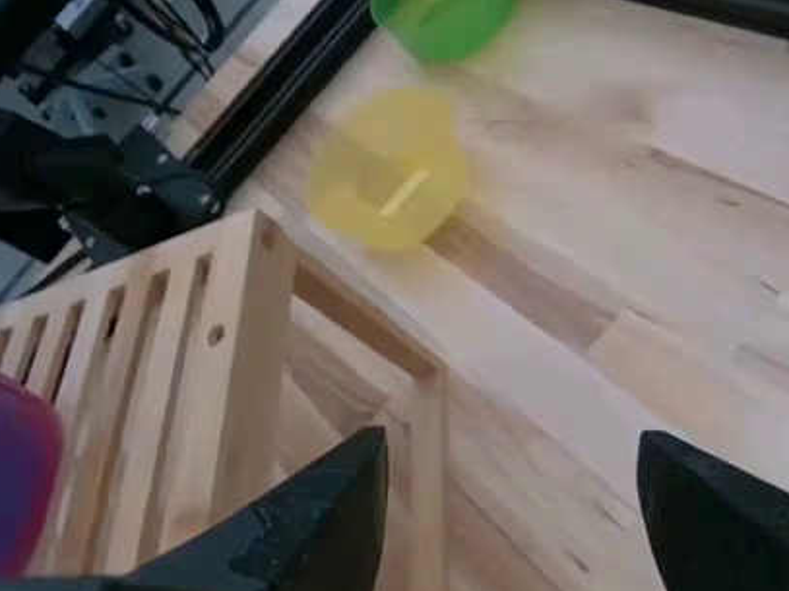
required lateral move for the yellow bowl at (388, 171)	left
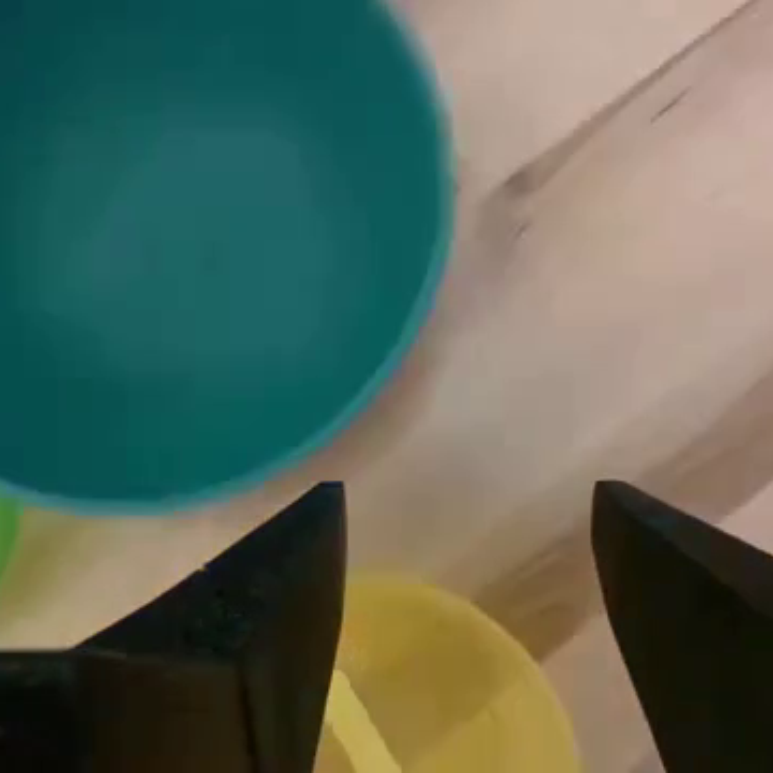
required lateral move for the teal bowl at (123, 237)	left
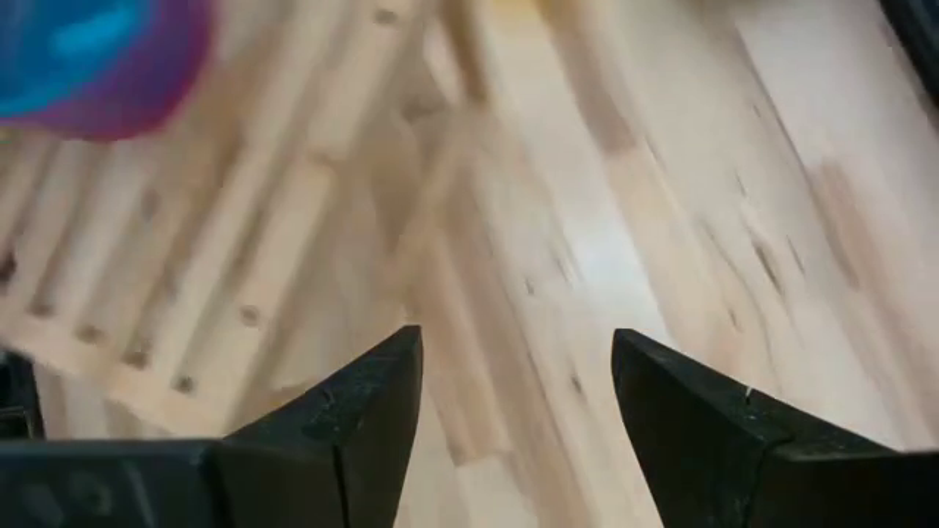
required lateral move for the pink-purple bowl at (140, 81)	left
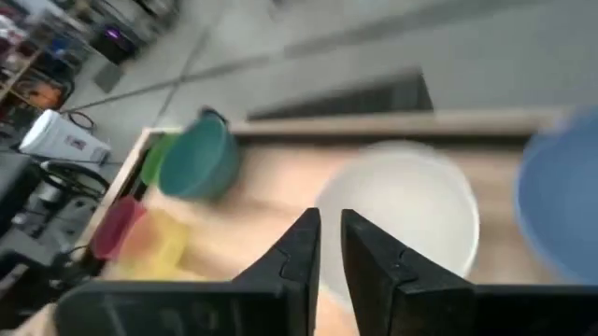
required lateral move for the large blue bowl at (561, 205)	right
